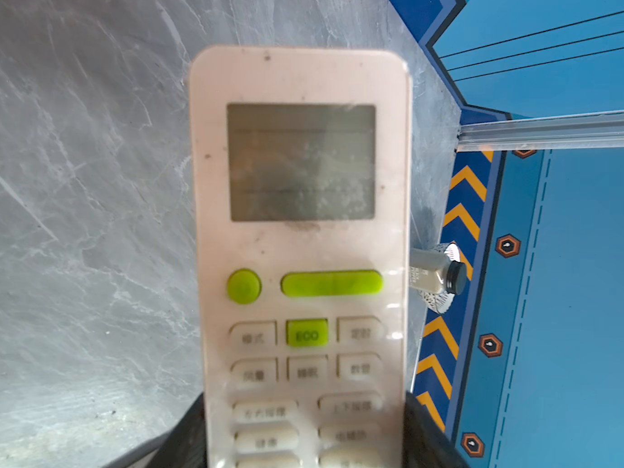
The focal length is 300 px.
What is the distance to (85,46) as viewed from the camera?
0.562ft

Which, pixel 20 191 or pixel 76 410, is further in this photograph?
pixel 76 410

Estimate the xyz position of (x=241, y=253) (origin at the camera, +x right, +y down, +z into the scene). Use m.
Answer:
(-0.018, 0.005, 0.075)

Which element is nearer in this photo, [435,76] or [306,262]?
[306,262]

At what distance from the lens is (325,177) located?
0.076 metres

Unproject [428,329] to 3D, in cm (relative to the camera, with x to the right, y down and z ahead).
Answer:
(27.3, 20.9, 72.1)

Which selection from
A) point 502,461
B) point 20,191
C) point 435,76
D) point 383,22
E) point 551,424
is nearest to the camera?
point 20,191

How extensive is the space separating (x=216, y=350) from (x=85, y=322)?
166 millimetres

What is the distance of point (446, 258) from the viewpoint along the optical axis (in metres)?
0.422

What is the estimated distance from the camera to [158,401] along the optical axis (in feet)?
0.760

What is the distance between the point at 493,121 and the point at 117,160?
0.707 meters

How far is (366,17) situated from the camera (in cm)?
35.7

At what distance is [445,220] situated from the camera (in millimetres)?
726

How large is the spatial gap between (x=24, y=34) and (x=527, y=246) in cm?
75.2

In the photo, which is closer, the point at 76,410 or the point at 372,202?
the point at 372,202

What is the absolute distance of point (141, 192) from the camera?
0.669ft

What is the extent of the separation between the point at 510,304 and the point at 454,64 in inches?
17.57

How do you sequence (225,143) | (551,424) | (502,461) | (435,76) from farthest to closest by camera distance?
(502,461), (551,424), (435,76), (225,143)

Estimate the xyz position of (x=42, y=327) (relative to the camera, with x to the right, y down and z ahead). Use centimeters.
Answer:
(-15.7, 5.1, 17.5)

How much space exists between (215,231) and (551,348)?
2.350 feet

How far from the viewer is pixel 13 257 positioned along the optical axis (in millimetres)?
161

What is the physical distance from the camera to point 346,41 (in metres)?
0.338

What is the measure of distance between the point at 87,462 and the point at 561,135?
80.3 centimetres
